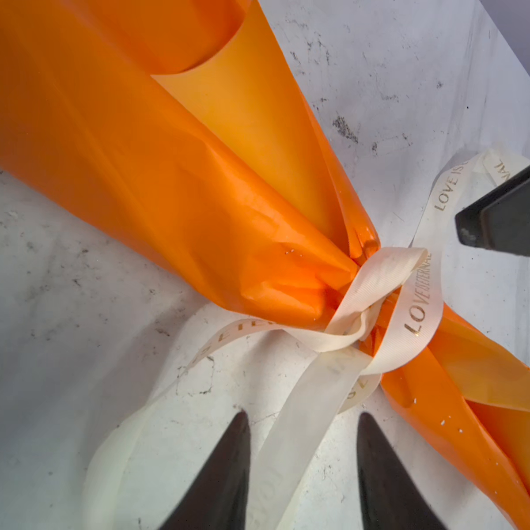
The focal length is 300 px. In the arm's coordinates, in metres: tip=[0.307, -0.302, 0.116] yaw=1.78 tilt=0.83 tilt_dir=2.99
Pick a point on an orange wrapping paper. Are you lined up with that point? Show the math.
Orange wrapping paper: at (139, 105)
Going straight down, the gripper lands at: (244, 399)
Gap right in the picture ≈ -0.061 m
Gap up in the picture ≈ 0.104 m
Picture right, in the arm's axes = (cos(yaw), sin(yaw)) = (cos(1.78), sin(1.78)) = (-0.208, 0.978)
Picture up, in the arm's axes = (-sin(yaw), cos(yaw)) = (-0.978, -0.208)
Move = gap right × picture right + gap up × picture up = -0.061 × (-0.208, 0.978) + 0.104 × (-0.978, -0.208) = (-0.089, -0.081) m
Target = tip + move = (0.307, -0.302) + (-0.089, -0.081) = (0.218, -0.383) m
Length of the move = √((-0.089)² + (-0.081)²) = 0.120 m
Lined up (within 0.02 m)? 0.120 ≥ 0.02, so no
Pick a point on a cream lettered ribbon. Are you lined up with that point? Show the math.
Cream lettered ribbon: at (339, 380)
Going straight down, the gripper lands at: (244, 399)
Gap right in the picture ≈ 0.041 m
Gap up in the picture ≈ 0.012 m
Picture right, in the arm's axes = (cos(yaw), sin(yaw)) = (cos(1.78), sin(1.78)) = (-0.208, 0.978)
Picture up, in the arm's axes = (-sin(yaw), cos(yaw)) = (-0.978, -0.208)
Move = gap right × picture right + gap up × picture up = 0.041 × (-0.208, 0.978) + 0.012 × (-0.978, -0.208) = (-0.020, 0.038) m
Target = tip + move = (0.307, -0.302) + (-0.020, 0.038) = (0.287, -0.264) m
Length of the move = √((-0.020)² + 0.038²) = 0.043 m
Lined up (within 0.02 m)? 0.043 ≥ 0.02, so no
